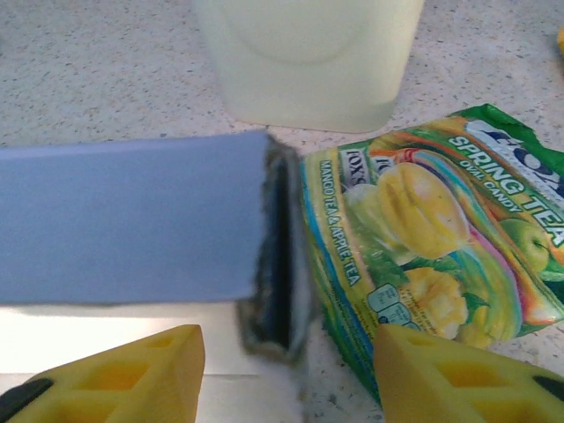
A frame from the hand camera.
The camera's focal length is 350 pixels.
Measuring sideways from the bag located at (432, 238), which edge of the frame, right or left, could a ruler reach in the shortest distance? right
If you cut the photo in half but wanted to keep the part of the bag located at (432, 238), which half would you throw away, left or right? left
